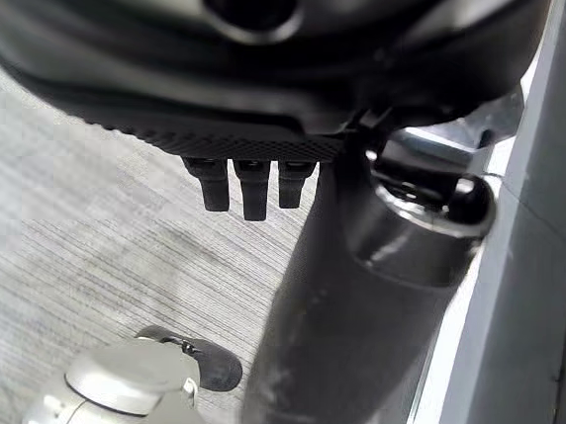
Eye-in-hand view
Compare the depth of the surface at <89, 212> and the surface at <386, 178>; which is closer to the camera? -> Should be the surface at <386, 178>.
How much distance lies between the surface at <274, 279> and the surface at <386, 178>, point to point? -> My estimate is 58.2 cm.
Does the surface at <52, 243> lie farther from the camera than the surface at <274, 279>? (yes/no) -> No.
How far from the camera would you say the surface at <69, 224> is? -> Estimated at 52.8 cm.
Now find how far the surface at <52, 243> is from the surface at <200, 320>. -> Straight line: 28.3 cm.
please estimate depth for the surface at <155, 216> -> The surface at <155, 216> sits about 57.6 cm away.
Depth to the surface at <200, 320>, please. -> Maybe 57.3 cm.
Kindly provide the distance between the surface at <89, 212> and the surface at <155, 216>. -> 10.8 cm or so.
